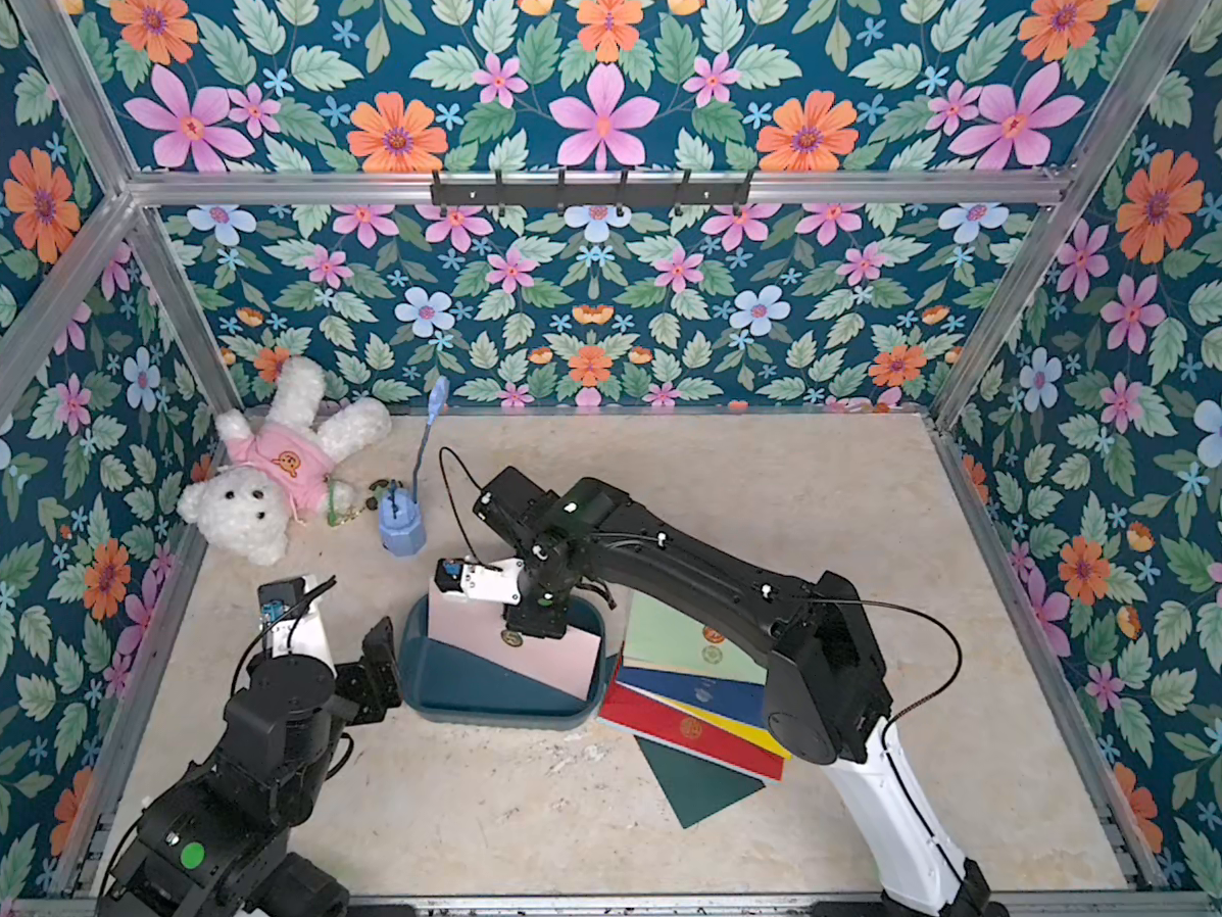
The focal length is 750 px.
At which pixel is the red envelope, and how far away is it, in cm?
(628, 709), 91.6 cm
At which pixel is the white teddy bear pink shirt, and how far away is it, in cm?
(278, 474), 104.2 cm
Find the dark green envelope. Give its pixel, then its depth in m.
(693, 787), 0.856 m
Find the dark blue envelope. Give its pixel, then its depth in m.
(750, 701), 0.912 m
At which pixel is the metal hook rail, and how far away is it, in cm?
(622, 193), 93.2 cm
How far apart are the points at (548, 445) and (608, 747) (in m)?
0.476
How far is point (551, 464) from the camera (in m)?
1.153
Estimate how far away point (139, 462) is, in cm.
102.6
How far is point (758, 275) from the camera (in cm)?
107.4
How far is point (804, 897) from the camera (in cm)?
78.5
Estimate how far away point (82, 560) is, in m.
0.900
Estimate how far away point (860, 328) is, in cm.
114.8
